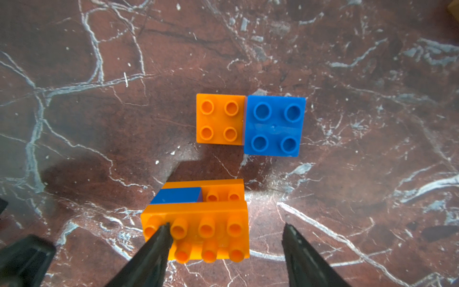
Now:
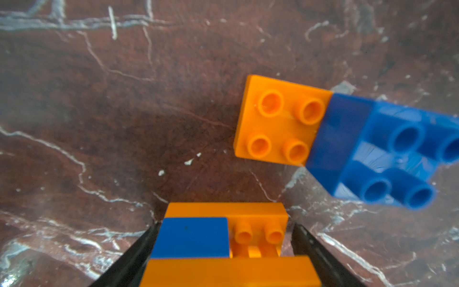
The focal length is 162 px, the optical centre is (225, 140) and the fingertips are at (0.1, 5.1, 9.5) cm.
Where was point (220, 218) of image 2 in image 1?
[196, 187]
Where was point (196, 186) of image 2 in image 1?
[180, 170]
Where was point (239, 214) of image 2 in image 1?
[209, 185]
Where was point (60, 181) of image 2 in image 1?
[98, 174]
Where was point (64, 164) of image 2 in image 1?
[101, 162]
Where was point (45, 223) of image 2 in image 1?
[89, 206]
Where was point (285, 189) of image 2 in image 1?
[241, 166]
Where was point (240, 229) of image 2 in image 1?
[209, 193]
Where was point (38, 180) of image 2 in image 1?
[86, 174]
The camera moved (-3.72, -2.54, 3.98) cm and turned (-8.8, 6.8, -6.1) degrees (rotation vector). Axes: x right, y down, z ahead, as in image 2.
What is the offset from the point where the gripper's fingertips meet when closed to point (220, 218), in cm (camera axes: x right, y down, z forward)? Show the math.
Match in image 1: (196, 187)
Lens distortion: small
With the camera's turn undone = (196, 187) rotated by (8.8, -6.8, 6.1) degrees = (173, 158)
Shift in y = 158 - 218 = -60 px
Pixels from centre = 158 - 140 = 18 px
Depth = (focal length · move down - pixels from centre · move ahead) / shift = (162 · (-2.54) - 18 · 3.98) / (-60) = (-411.48 - 71.64) / (-60) = -483.12 / (-60) = 8.1 cm
Right of the camera ≈ -0.2 cm
Down from the camera ≈ 3.6 cm
Offset = (right, down, depth) - fingertips = (-0.2, 3.6, 8.1) - (0.1, 5.1, 9.5) = (-0.3, -1.5, -1.4) cm
Would the fingertips close on that exact spot? no
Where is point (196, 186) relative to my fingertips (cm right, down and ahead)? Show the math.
Match in image 1: (180, 170)
Lens distortion: small
With the camera's turn undone = (180, 170) rotated by (8.8, -6.8, 6.1) degrees = (158, 139)
Shift in y = 139 - 186 = -47 px
Pixels from centre = 139 - 140 = -1 px
Depth = (focal length · move down - pixels from centre · move ahead) / shift = (162 · (-2.54) - (-1) · 3.98) / (-47) = (-411.48 - (-3.98)) / (-47) = -407.5 / (-47) = 8.7 cm
Right of the camera ≈ -1.6 cm
Down from the camera ≈ 2.3 cm
Offset = (right, down, depth) - fingertips = (-1.6, 2.3, 8.7) - (0.1, 5.1, 9.5) = (-1.7, -2.8, -0.8) cm
Would the fingertips close on that exact spot? no
